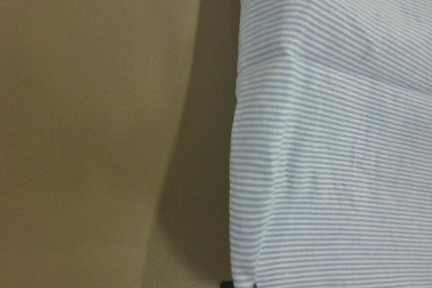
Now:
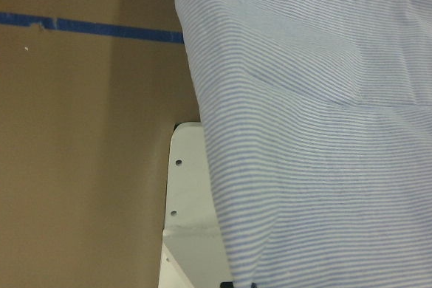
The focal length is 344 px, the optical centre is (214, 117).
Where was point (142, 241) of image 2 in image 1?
out of view
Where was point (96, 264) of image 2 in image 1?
out of view
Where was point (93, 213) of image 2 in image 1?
out of view
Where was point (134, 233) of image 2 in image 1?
out of view
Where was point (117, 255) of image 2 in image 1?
out of view
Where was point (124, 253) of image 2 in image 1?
out of view
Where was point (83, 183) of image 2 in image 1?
out of view
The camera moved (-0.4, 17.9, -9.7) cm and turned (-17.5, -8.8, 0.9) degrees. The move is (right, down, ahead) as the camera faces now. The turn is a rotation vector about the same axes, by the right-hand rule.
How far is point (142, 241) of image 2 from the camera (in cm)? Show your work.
Match in image 1: out of view, so can't triangulate
Depth by eye ≈ 37.5 cm
